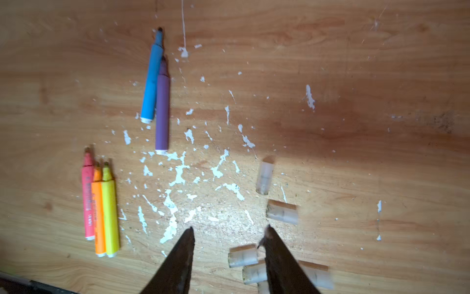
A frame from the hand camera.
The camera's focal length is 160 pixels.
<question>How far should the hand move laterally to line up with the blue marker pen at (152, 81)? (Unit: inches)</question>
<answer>Left: 4.0 inches.</answer>
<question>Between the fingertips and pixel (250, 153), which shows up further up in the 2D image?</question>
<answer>Pixel (250, 153).</answer>
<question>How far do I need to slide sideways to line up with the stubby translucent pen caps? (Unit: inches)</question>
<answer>Right: 2.5 inches.</answer>
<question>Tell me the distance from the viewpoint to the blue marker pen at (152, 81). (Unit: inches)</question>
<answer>About 8.7 inches.</answer>
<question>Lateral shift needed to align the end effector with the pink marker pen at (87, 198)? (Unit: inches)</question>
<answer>Left: 7.9 inches.</answer>
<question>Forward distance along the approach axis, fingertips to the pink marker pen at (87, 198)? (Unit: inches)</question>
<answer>About 4.6 inches.</answer>
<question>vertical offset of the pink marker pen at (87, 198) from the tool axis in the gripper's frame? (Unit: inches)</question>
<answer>Down: 3.4 inches.</answer>
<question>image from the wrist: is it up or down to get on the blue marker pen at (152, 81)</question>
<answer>Up.</answer>
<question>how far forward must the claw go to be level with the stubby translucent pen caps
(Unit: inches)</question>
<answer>About 3.0 inches.</answer>
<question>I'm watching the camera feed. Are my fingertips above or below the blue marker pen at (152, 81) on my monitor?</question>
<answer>Below.</answer>
